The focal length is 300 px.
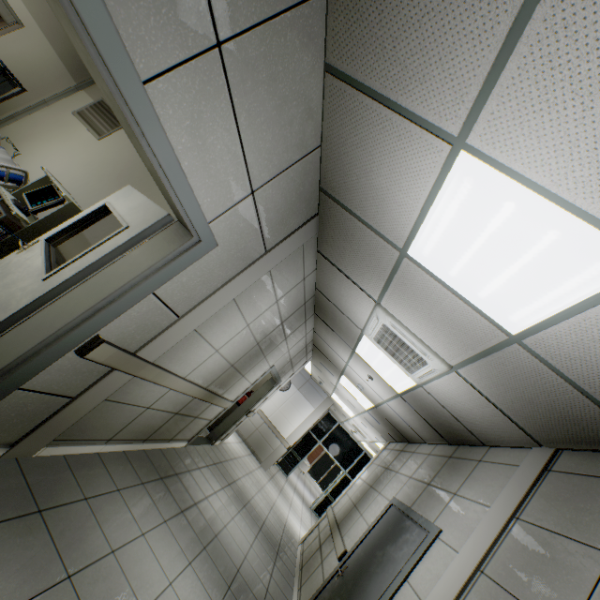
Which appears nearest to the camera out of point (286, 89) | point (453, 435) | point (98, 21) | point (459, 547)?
point (98, 21)

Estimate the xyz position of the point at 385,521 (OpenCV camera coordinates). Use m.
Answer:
(1.21, 3.13, 4.23)

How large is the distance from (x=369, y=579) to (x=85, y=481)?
10.5 feet

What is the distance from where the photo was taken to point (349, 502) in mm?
6613

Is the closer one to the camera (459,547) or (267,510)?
(459,547)

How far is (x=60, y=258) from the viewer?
3.43 metres

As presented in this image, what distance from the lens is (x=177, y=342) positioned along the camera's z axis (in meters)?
2.91

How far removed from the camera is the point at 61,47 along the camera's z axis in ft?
15.0

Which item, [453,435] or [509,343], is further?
[453,435]

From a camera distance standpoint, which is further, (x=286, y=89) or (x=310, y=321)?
(x=310, y=321)

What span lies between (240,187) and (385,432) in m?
7.31

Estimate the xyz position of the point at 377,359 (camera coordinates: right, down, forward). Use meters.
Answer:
(1.18, 0.90, 4.56)

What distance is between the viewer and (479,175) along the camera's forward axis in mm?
1568

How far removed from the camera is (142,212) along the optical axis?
240 centimetres

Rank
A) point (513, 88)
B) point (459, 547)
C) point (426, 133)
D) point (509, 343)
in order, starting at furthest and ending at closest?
point (459, 547)
point (509, 343)
point (426, 133)
point (513, 88)

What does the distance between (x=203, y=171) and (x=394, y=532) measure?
455 centimetres

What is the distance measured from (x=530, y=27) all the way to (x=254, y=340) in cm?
393

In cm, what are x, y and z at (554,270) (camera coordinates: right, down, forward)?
(135, -16, 159)

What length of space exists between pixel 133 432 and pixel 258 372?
2414 mm

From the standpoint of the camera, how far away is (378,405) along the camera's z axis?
6.39 m

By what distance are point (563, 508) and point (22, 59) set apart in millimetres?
8037

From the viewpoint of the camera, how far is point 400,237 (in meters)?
2.35

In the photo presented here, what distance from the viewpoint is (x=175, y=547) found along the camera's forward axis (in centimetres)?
321
